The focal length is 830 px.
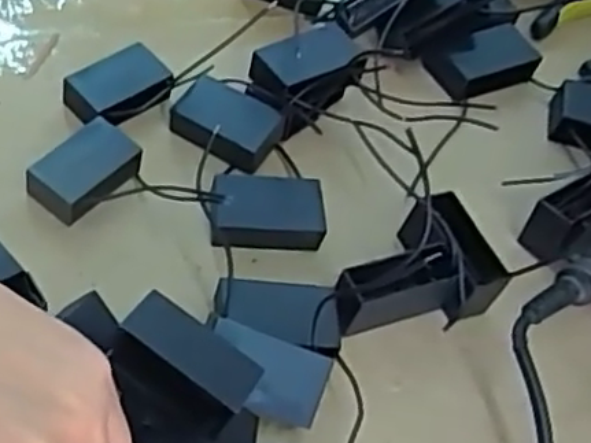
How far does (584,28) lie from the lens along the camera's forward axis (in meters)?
0.52

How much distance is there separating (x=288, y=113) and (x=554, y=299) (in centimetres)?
13.9

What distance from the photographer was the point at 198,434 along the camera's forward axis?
0.915 ft

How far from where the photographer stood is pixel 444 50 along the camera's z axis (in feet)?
1.51

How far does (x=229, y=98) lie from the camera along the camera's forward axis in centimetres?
40.6

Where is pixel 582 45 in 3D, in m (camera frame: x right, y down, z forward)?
(0.148, -0.095, 0.502)

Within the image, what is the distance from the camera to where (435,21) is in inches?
17.99

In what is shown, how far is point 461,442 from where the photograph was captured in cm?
35.0

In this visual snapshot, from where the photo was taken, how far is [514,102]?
47.9 centimetres

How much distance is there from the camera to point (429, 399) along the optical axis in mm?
358

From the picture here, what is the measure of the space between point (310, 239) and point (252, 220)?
28 millimetres

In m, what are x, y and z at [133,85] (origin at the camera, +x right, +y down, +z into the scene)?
(-0.080, -0.067, 0.403)

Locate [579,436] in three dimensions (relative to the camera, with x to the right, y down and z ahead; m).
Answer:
(0.108, 0.086, 0.368)

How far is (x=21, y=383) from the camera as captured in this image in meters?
0.18

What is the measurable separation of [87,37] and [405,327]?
22.0cm
